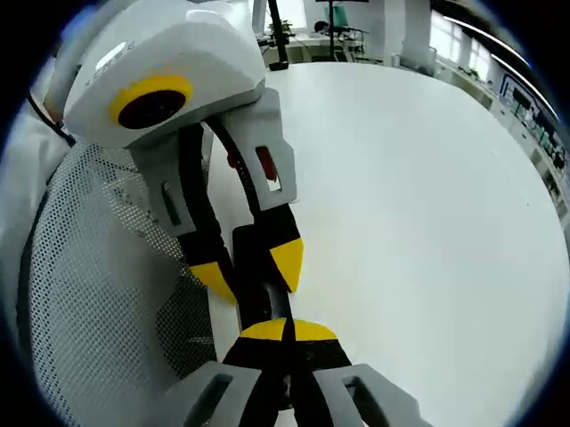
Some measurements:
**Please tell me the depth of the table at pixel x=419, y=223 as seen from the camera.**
About 15.7 centimetres.

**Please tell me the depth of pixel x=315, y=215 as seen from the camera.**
About 17.5 centimetres.

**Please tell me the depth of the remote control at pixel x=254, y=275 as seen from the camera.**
About 14.4 centimetres.

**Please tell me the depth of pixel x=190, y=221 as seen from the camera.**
About 9.7 centimetres.

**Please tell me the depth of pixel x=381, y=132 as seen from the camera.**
About 22.8 centimetres.

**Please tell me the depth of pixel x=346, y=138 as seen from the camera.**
About 22.5 centimetres.

